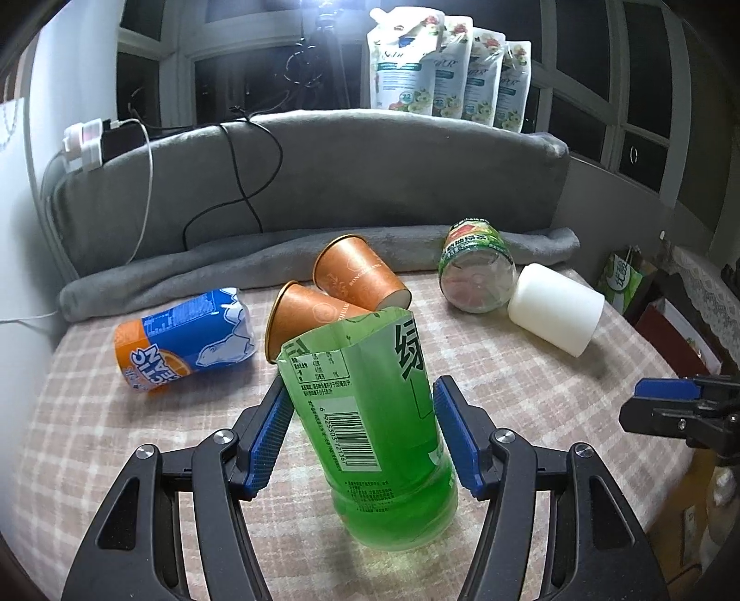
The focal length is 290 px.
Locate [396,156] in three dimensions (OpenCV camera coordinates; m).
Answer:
(0.038, -0.183, 0.309)

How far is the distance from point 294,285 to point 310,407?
140 millimetres

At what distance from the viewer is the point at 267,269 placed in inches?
12.32

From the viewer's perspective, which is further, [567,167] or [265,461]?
[567,167]

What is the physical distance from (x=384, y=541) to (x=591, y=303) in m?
0.261

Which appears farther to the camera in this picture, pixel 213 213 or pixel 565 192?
pixel 565 192

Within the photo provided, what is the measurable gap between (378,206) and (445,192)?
0.096 metres

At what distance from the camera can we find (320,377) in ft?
0.302

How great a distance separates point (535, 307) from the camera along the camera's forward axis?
0.243 m

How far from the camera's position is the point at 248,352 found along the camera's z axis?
0.219 m

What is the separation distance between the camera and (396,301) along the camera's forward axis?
0.829ft

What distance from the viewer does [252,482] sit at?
2.51 inches

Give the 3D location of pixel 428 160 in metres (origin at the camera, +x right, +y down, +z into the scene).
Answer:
(0.080, -0.186, 0.320)

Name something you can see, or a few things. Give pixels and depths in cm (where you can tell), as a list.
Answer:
- clear fruit-label jar (477,273)
- white cup (555,310): 23.0 cm
- grey cushion (301,185): 30.7 cm
- green cut-bottle cup (370,416): 9.2 cm

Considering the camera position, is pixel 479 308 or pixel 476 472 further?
pixel 479 308

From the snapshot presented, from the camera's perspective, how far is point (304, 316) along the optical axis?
20.0cm

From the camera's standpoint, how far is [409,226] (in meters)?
0.372

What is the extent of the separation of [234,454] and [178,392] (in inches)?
7.33
